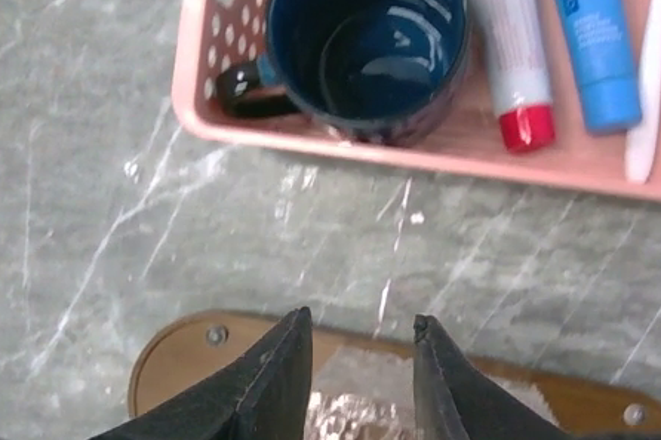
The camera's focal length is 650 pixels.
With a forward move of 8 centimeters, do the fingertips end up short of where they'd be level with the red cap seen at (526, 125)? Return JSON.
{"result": true}
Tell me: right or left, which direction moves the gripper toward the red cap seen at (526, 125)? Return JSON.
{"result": "right"}
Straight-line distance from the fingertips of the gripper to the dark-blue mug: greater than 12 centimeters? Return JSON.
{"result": true}
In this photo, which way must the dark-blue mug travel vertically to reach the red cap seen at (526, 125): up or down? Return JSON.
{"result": "down"}
